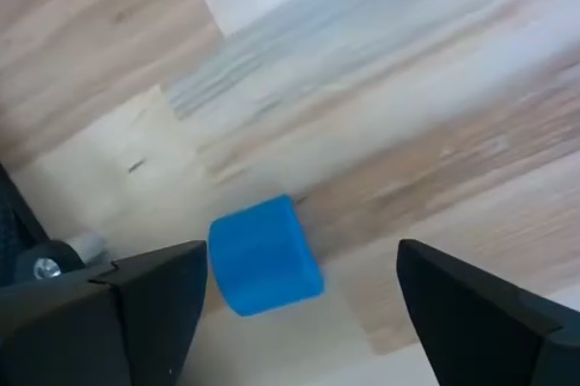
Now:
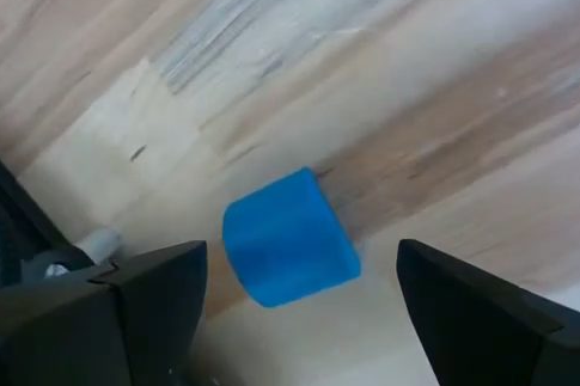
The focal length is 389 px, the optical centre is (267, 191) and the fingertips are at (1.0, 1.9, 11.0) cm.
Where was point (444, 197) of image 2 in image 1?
[396, 231]
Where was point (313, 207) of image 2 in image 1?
[289, 229]
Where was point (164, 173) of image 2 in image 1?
[158, 186]
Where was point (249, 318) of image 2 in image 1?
[223, 327]
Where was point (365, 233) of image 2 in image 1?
[330, 256]
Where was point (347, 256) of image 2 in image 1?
[314, 274]
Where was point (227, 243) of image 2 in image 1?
[212, 254]
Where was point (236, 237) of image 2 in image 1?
[219, 249]
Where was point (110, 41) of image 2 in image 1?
[129, 66]
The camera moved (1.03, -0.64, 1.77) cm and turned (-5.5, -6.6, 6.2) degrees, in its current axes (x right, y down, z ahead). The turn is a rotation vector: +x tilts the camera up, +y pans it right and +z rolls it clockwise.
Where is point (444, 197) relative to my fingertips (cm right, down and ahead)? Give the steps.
Match in image 1: (396, 231)
Lens distortion: small
Corrected for the turn = (396, 231) rotated by (5.5, 6.6, -6.2) degrees = (449, 177)
Shift in y = 177 − 197 = -20 px
Pixels from centre = 177 − 191 = -14 px
Depth = (focal length × move down − pixels from centre × move ahead) / shift = (389 × (-0.64) − (-14) × 1.77) / (-20) = (-248.96 − (-24.78)) / (-20) = -224.18 / (-20) = 11.2 cm
Right of the camera = (x − centre x) × depth / focal length = (444 − 267) × 11.2 / 389 = 5.1 cm
Down from the camera = (y − centre y) × depth / focal length = (197 − 191) × 11.2 / 389 = 0.2 cm
From the fingertips = (right, down, depth) − fingertips = (5.1, 0.2, 11.2) − (1.0, 1.9, 11.0) = (4.1, -1.7, 0.2) cm
Between the fingers? maybe
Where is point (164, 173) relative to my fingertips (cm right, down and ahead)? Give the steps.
Match in image 1: (158, 186)
Lens distortion: small
Corrected for the turn = (158, 186) rotated by (5.5, 6.6, -6.2) degrees = (203, 158)
Shift in x = 203 − 164 = 39 px
Pixels from centre = 203 − 267 = -64 px
Depth = (focal length × move right − pixels from centre × move ahead) / shift = (389 × 1.03 − (-64) × 1.77) / 39 = (400.67 − (-113.28)) / 39 = 513.95 / 39 = 13.2 cm
Right of the camera = (x − centre x) × depth / focal length = (164 − 267) × 13.2 / 389 = -3.5 cm
Down from the camera = (y − centre y) × depth / focal length = (173 − 191) × 13.2 / 389 = -0.6 cm
From the fingertips = (right, down, depth) − fingertips = (-3.5, -0.6, 13.2) − (1.0, 1.9, 11.0) = (-4.5, -2.5, 2.2) cm
Between the fingers? no
